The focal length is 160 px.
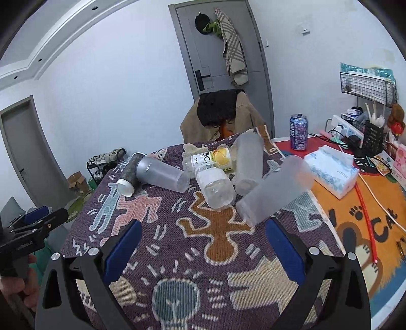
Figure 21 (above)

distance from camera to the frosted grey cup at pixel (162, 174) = 40.5 cm
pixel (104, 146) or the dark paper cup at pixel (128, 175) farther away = pixel (104, 146)
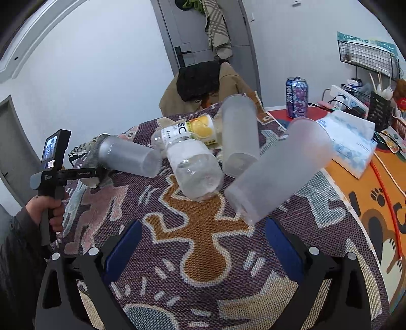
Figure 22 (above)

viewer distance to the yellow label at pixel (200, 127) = 29.2 cm
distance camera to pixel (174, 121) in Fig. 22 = 44.2 cm
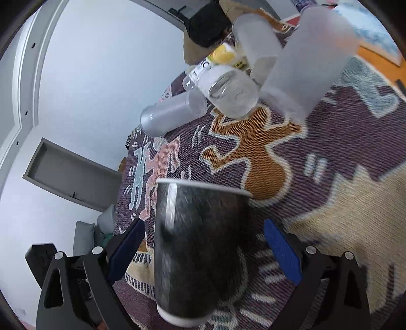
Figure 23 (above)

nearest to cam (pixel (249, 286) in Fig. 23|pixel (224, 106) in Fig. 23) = pixel (249, 286) in Fig. 23
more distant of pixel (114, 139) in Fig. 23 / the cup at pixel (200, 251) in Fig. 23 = pixel (114, 139) in Fig. 23
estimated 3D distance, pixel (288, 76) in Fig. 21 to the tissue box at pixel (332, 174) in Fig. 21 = 127.0 cm
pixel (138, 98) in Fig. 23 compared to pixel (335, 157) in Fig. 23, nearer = pixel (335, 157) in Fig. 23
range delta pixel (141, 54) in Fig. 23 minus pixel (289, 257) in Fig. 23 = 111.4 cm
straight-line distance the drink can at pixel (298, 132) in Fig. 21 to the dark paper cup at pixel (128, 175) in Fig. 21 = 54.4 cm
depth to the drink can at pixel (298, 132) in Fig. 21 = 41.3 cm
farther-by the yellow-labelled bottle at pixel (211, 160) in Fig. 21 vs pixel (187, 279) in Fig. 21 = 19.7 cm
